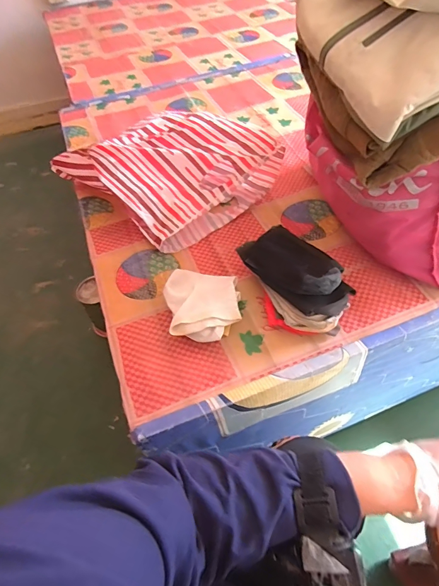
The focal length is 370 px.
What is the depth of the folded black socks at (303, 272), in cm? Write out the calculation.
Endpoints: (246, 242), (338, 314)
Real span ≈ 17.1 cm
Span in the image = sqrt((338 - 246)^2 + (314 - 242)^2) = 117 px
Depth = focal length * real span / span in the image = 370 * 17.1 / 117 = 54.1 cm
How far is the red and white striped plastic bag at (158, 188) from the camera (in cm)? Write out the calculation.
Endpoints: (52, 170), (284, 148)
Real span ≈ 47.1 cm
Span in the image = sqrt((284 - 52)^2 + (170 - 148)^2) = 233 px
Depth = focal length * real span / span in the image = 370 * 47.1 / 233 = 74.8 cm
